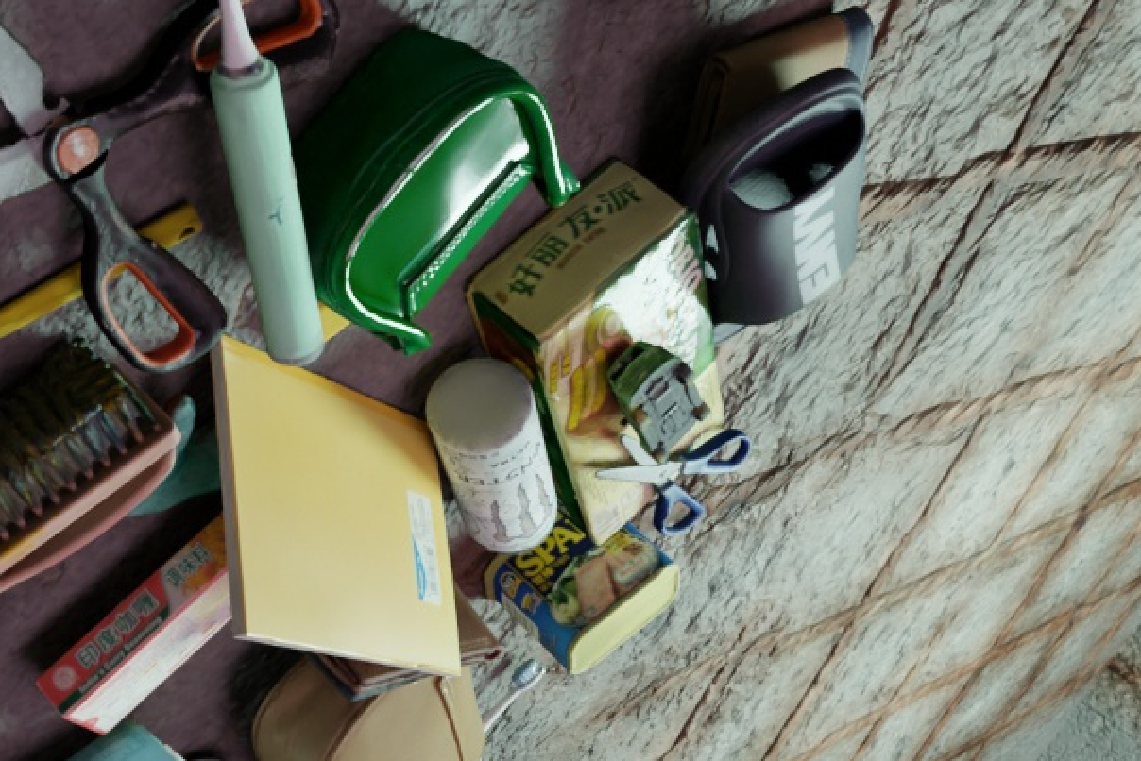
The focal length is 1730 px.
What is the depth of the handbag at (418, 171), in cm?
77.3
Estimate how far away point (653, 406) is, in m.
0.926
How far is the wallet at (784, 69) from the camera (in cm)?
96.2
